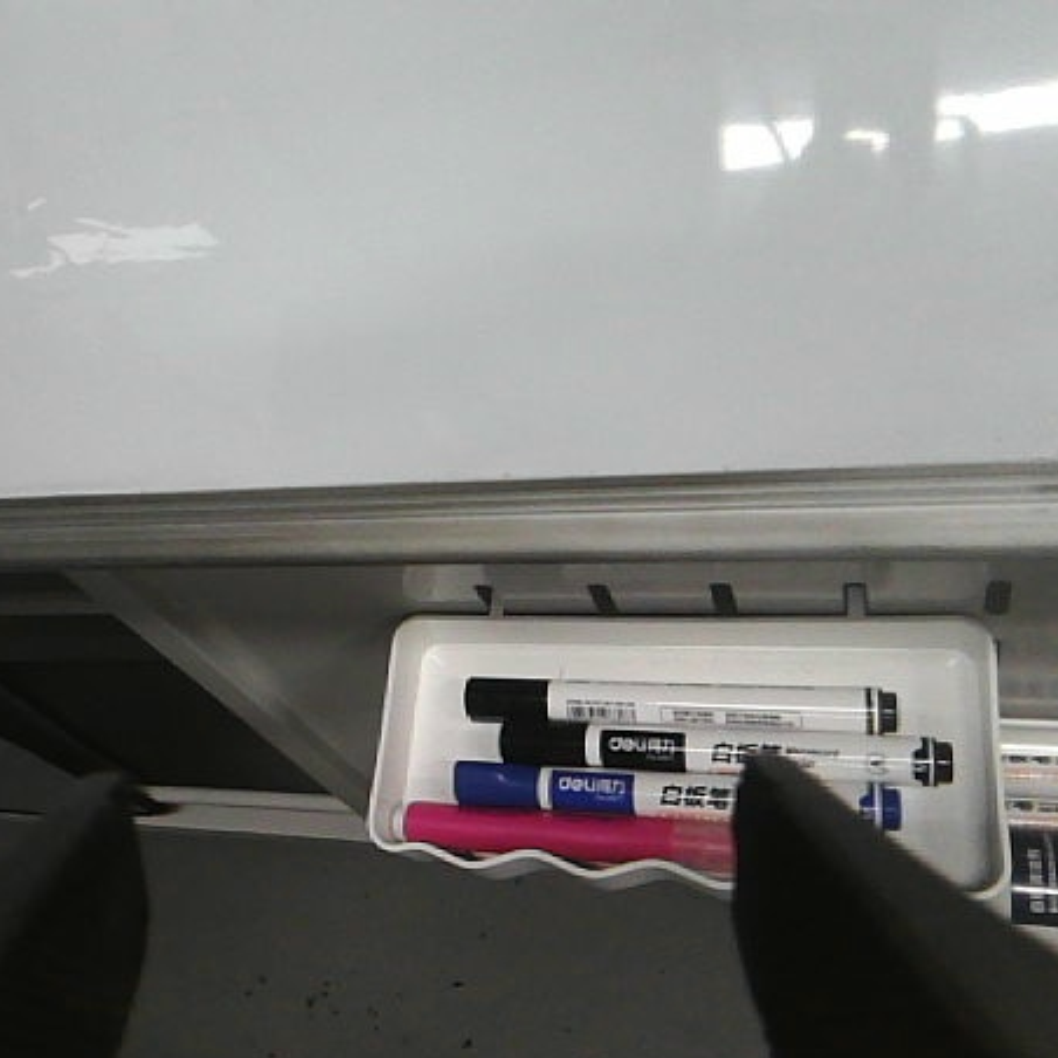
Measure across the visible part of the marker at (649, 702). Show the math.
Actual span ≈ 14.5 cm
Opposite edges: (464, 696), (897, 711)
Span in pixels = √((897 - 464)² + (711 - 696)²) = 433 px
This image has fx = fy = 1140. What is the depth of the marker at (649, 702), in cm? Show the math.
Depth = focal length × actual span / span in pixels = 1140 × 14.5 / 433 = 38.2 cm
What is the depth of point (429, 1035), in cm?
106.5
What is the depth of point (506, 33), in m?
0.229
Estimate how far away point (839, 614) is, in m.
0.380
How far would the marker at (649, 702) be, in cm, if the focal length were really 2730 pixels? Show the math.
Depth = focal length × actual span / span in pixels = 2730 × 14.5 / 433 = 91.4 cm
